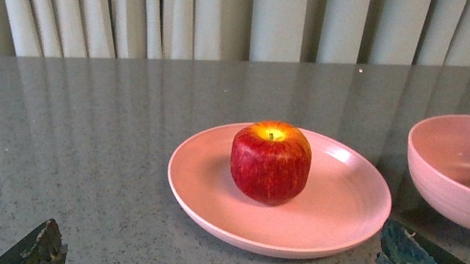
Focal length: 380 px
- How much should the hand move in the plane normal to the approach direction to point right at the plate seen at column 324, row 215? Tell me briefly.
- Go 11.5 centimetres to the right and 14.8 centimetres down.
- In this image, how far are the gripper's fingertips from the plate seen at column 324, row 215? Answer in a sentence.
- The plate seen at column 324, row 215 lies roughly 25.7 centimetres from the fingertips.
